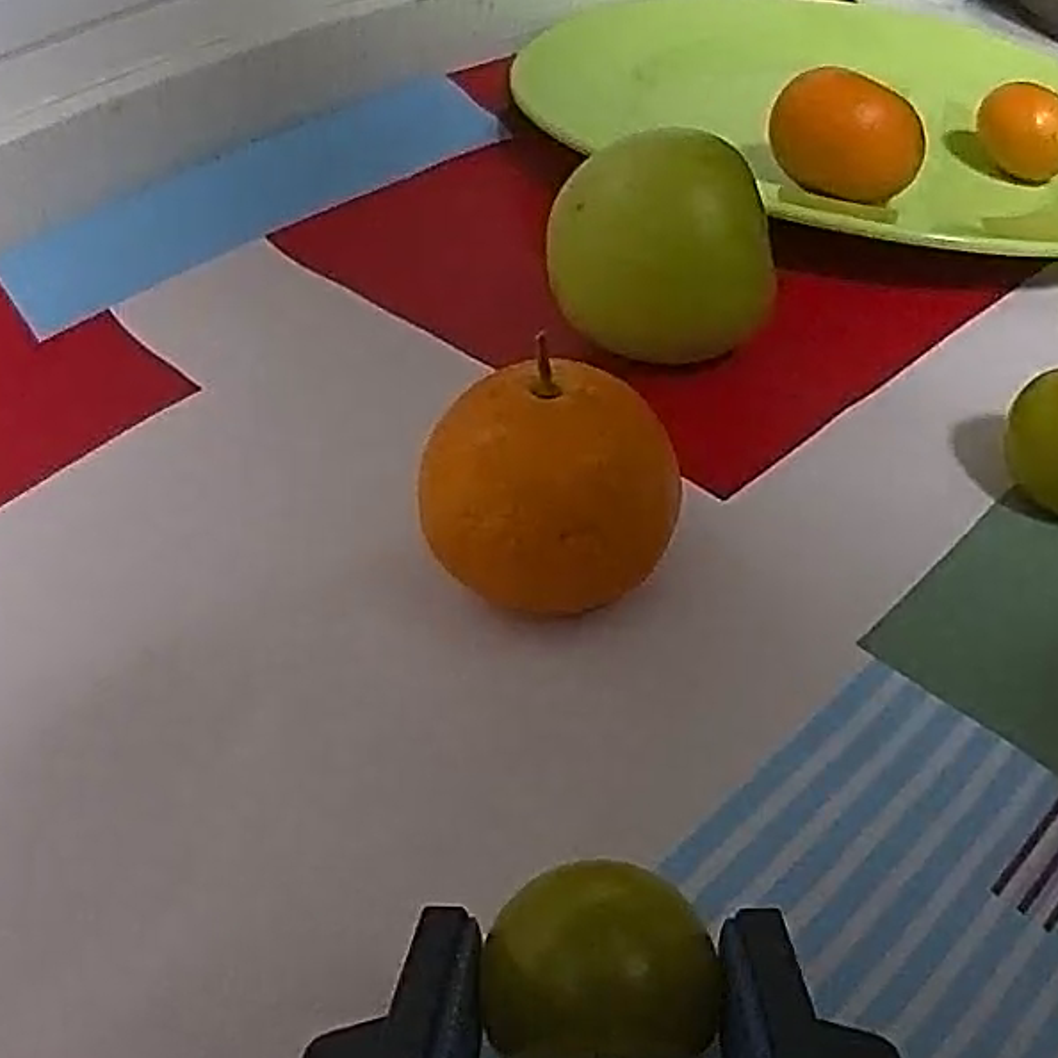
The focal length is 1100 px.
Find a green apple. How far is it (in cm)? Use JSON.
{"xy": [656, 243], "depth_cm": 19.5}
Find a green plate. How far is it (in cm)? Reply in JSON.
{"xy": [606, 73], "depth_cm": 31.6}
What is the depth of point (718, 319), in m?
0.205
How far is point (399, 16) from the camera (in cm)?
29.4
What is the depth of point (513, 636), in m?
0.173
